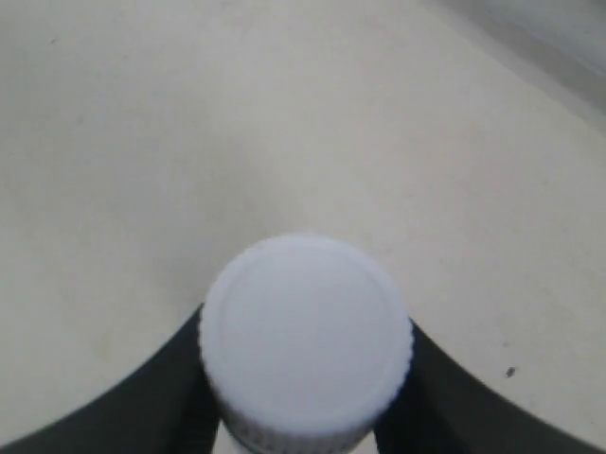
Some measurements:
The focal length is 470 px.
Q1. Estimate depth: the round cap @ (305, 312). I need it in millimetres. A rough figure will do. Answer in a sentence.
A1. The round cap @ (305, 312) sits 73mm from the camera.

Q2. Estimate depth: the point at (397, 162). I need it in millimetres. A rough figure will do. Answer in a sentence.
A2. The point at (397, 162) sits 183mm from the camera.

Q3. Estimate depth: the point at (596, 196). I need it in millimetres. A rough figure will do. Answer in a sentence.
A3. The point at (596, 196) sits 168mm from the camera.

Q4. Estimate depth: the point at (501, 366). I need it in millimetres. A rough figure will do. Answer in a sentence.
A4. The point at (501, 366) sits 140mm from the camera.

